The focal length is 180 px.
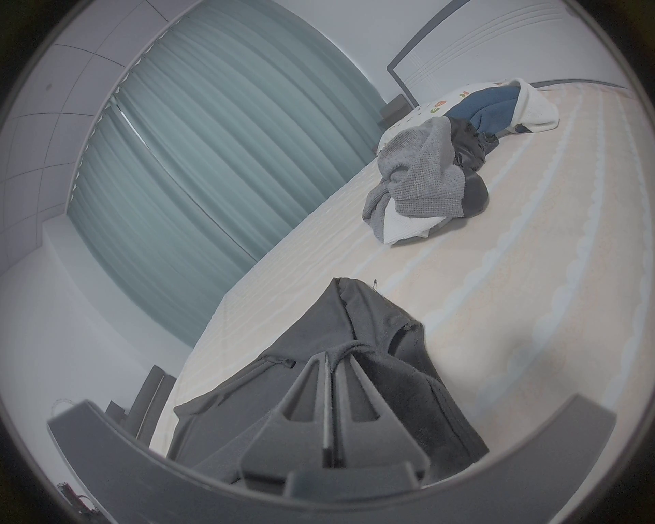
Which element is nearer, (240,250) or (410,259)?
(410,259)

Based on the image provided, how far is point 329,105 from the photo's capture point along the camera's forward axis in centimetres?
107.3

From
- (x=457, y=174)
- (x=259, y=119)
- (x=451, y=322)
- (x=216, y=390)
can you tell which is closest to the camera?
(x=451, y=322)

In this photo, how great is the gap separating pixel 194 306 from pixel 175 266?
0.47 m

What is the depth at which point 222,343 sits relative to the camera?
489 mm

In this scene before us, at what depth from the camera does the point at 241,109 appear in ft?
3.21

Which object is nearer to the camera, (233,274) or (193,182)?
(193,182)

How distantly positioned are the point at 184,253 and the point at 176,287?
1.420ft

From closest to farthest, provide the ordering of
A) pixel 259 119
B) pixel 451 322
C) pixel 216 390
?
1. pixel 451 322
2. pixel 216 390
3. pixel 259 119

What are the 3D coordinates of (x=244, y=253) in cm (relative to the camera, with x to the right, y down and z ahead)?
(-71.0, -7.5, 143.0)

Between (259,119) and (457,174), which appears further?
(259,119)

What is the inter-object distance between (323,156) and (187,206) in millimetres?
1191

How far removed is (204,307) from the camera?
1.60 metres

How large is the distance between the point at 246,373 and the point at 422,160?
1.329 ft

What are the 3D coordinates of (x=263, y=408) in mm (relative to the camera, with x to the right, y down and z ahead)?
(-82, 188, 179)

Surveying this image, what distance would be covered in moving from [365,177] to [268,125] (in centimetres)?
91.8

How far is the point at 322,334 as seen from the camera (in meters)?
0.21

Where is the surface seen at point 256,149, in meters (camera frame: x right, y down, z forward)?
(-0.523, -0.843, 1.125)

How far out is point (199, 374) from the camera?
43.7 cm

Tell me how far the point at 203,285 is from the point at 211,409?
161.3cm

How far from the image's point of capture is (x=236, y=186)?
1.21 metres

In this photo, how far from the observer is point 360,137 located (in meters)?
1.22

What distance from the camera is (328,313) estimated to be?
0.739 ft
